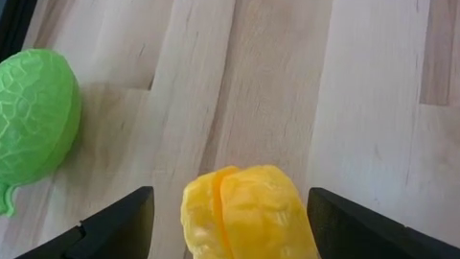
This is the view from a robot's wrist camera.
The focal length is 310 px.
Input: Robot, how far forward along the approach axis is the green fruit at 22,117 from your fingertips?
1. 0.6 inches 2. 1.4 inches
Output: 2. 1.4 inches
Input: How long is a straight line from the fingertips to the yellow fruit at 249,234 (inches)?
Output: 0.5 inches
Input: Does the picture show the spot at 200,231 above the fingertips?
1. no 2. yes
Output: 1. no
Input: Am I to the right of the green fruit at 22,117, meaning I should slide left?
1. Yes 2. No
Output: 1. Yes
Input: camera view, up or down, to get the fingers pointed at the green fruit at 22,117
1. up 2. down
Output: 1. up
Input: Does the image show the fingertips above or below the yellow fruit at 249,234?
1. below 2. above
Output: 2. above
